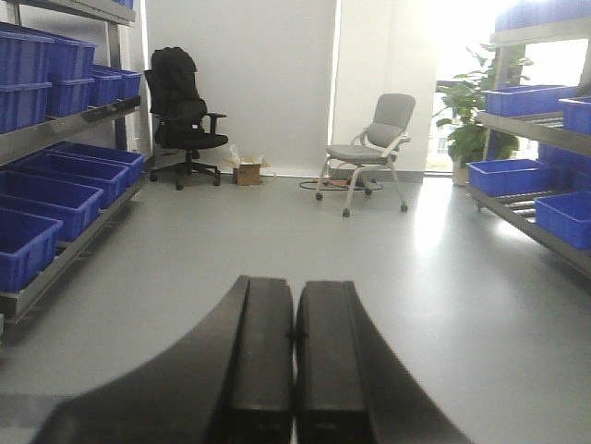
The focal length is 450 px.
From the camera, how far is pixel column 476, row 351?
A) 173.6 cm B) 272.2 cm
A)

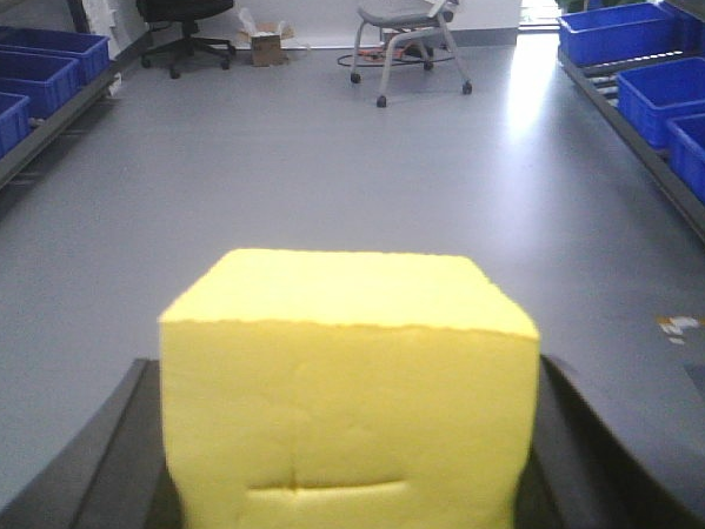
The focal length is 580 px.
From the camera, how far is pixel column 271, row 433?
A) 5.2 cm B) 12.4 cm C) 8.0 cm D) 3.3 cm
C)

